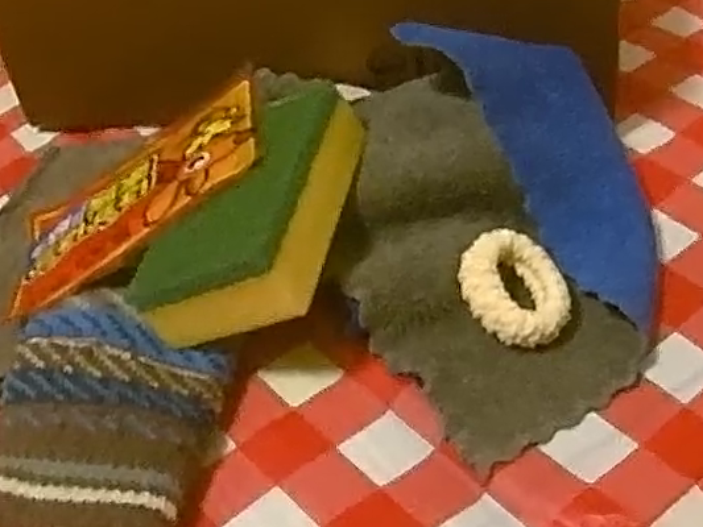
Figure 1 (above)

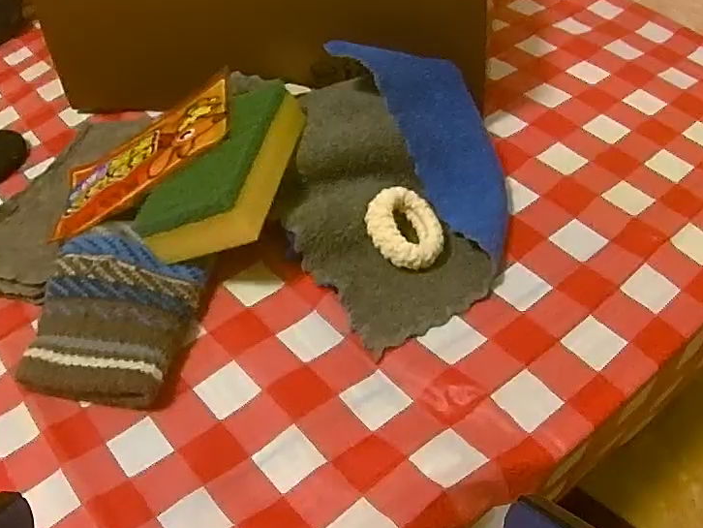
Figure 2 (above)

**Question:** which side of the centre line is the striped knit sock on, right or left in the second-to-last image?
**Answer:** left

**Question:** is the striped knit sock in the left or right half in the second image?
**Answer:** left

